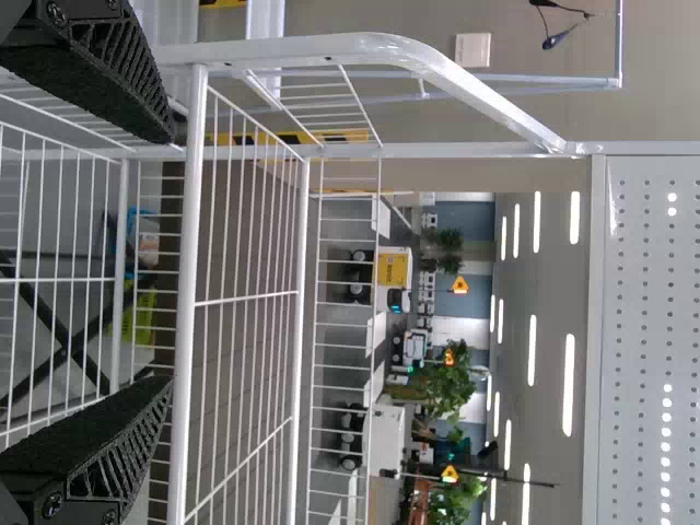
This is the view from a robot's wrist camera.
1. is the camera less than 300 centimeters away from the surface at (566, 24)
Return a boolean.
True
2. Give me the range from the camera to the surface at (417, 54). A rough figure will do.
29 centimeters.
3. How far away from the viewer does the surface at (658, 216) sit? A rough figure will do.
47 centimeters.
